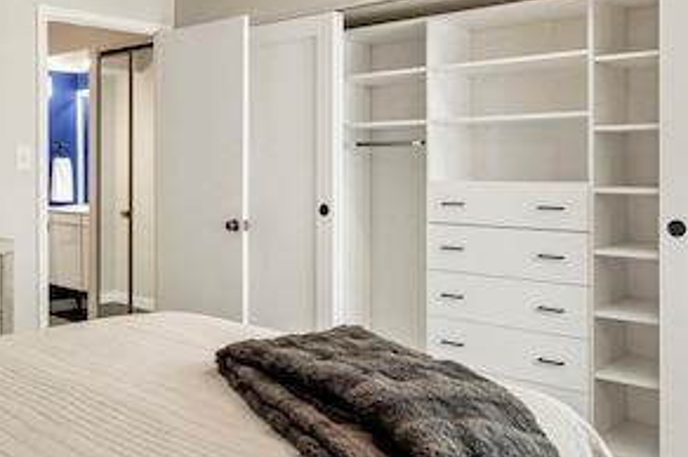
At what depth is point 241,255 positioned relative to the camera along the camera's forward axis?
414 centimetres

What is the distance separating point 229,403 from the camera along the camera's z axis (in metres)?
1.60

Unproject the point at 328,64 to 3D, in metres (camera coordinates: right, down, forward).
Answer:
(-0.08, -0.78, 3.96)

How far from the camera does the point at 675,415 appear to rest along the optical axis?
9.69 feet

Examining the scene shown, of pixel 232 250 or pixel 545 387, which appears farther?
pixel 232 250

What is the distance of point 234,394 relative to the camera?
5.47ft

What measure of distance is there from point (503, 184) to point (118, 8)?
2.38 m

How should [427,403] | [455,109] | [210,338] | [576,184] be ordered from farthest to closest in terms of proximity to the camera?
[455,109], [576,184], [210,338], [427,403]

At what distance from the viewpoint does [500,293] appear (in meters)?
3.58

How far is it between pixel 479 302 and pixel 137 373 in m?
2.14

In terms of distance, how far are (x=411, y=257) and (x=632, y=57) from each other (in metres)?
1.57

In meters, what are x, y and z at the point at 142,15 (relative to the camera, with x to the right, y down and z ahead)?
(-1.15, -1.20, 4.61)

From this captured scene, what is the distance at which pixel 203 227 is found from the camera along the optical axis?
4.30 meters

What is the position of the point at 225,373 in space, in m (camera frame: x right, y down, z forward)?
(-0.27, 0.33, 1.77)

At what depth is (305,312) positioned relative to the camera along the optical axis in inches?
160

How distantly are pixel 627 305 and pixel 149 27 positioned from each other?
2.97 m

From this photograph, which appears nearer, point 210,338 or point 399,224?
point 210,338

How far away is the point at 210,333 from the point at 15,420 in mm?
866

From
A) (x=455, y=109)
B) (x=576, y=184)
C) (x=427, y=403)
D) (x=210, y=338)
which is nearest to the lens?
(x=427, y=403)

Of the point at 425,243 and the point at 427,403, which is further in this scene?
the point at 425,243

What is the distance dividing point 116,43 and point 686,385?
465 centimetres

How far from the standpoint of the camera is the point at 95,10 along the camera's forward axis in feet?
14.4

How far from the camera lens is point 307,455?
129 cm
